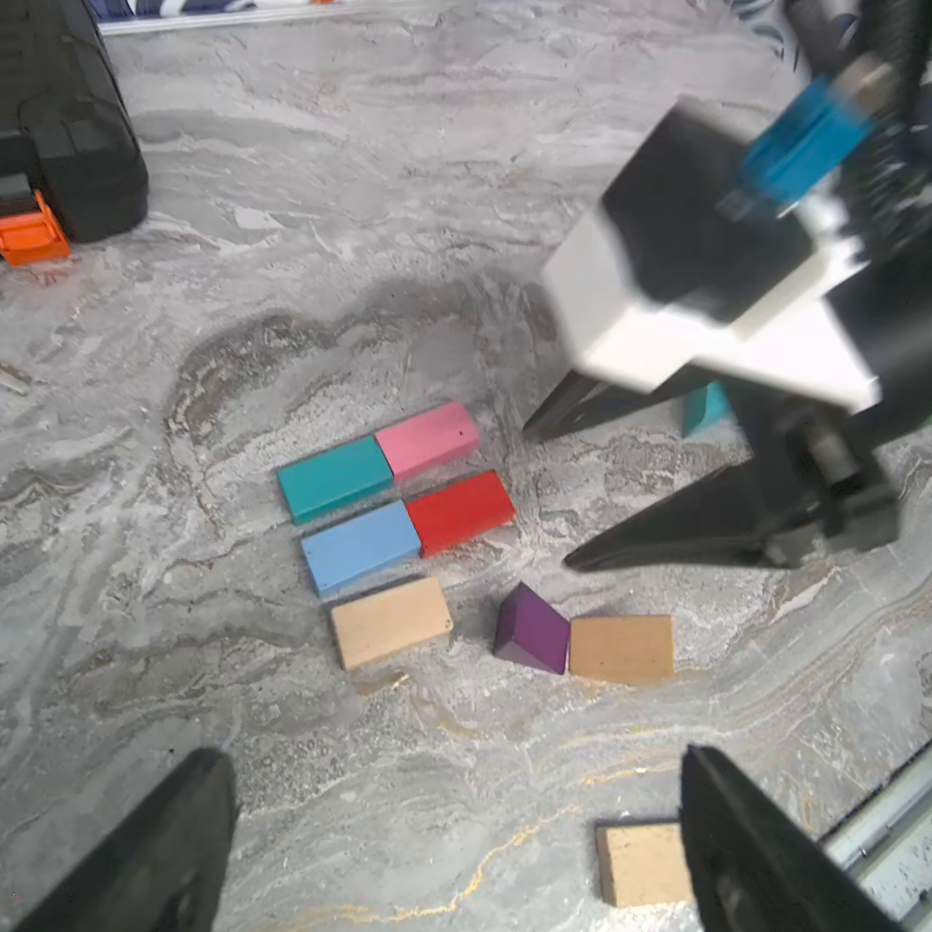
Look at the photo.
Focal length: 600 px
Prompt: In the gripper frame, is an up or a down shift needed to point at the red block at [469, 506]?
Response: Down

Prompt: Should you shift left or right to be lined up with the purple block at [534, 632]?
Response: Right

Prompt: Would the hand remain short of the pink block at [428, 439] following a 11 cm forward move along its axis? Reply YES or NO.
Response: YES

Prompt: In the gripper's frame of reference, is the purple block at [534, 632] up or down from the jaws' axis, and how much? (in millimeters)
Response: Down by 136 mm

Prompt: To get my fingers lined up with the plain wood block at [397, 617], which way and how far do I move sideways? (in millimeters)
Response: Left by 32 mm

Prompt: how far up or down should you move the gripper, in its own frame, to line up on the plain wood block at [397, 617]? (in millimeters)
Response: Down by 127 mm

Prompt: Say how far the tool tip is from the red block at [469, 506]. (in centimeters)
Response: 25.2 cm

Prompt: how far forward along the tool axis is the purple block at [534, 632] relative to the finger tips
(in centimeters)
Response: 17.7 cm

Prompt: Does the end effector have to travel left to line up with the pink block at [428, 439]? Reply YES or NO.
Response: YES

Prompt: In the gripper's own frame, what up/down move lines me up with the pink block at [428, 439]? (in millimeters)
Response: Down by 71 mm

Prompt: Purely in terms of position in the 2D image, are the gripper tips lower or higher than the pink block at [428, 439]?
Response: Lower

